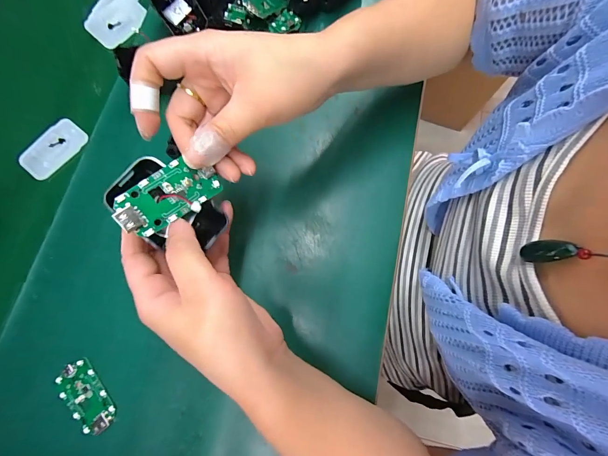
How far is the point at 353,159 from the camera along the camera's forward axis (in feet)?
1.134

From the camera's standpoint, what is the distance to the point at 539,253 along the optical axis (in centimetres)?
17.7

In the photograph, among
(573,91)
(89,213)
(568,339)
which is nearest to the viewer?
(568,339)

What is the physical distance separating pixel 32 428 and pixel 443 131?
1340mm

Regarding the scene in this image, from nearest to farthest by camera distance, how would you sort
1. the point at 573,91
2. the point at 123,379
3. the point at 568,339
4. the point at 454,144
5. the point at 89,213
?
the point at 568,339, the point at 573,91, the point at 123,379, the point at 89,213, the point at 454,144

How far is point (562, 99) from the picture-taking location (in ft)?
0.637

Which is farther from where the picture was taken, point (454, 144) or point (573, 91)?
point (454, 144)

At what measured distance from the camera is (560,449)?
5.61 inches

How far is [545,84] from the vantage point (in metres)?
0.204

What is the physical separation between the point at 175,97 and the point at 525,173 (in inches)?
9.48

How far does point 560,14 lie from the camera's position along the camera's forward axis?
0.661ft

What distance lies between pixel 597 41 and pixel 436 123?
110.3 cm

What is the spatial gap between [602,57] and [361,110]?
185 millimetres

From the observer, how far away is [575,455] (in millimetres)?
136

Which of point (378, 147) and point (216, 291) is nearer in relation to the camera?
point (216, 291)

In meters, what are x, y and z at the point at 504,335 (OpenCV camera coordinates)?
(0.114, 0.061, 0.168)

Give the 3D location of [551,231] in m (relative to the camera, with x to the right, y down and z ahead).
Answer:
(0.154, 0.002, 0.185)

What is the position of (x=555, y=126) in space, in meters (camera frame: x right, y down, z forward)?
(0.156, -0.063, 0.183)

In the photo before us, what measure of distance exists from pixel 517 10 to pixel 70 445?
50.1 centimetres

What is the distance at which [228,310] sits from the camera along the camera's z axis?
0.159 metres

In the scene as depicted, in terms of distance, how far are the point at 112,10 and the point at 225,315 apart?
1.386 ft

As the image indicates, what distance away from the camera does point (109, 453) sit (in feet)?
0.828

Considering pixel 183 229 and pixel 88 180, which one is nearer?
pixel 183 229
